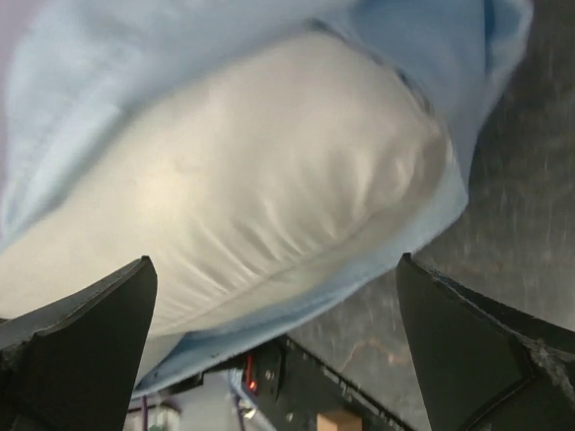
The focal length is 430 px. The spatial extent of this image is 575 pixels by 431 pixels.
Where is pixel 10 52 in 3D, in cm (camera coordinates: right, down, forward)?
(-42.9, -25.2, 64.9)

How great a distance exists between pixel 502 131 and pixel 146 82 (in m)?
0.227

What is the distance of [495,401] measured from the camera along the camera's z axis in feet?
0.270

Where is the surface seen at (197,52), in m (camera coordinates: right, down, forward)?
(-0.037, -0.067, 0.175)

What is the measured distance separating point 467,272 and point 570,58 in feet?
0.478

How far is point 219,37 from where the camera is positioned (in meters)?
0.174

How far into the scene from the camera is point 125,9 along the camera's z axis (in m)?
0.185

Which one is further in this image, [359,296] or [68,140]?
[359,296]

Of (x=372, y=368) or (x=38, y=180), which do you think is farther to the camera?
(x=372, y=368)

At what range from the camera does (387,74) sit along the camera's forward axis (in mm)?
166

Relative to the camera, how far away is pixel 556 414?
65 millimetres

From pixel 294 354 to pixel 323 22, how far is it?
39.1 cm

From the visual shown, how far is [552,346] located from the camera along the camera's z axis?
73 millimetres

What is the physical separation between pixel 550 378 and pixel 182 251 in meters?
0.145

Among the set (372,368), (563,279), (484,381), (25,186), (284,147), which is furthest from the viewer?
(372,368)

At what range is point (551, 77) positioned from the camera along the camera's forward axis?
10.12 inches

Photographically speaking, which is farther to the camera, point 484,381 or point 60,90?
point 60,90

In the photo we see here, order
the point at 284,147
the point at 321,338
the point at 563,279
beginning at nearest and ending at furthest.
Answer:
the point at 284,147 < the point at 563,279 < the point at 321,338

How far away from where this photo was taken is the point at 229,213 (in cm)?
17.5

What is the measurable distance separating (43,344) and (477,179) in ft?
0.937

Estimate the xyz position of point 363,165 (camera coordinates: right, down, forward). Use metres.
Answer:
(0.029, -0.019, 0.163)

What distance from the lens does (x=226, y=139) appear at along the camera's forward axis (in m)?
0.172

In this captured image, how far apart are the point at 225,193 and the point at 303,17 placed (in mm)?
78
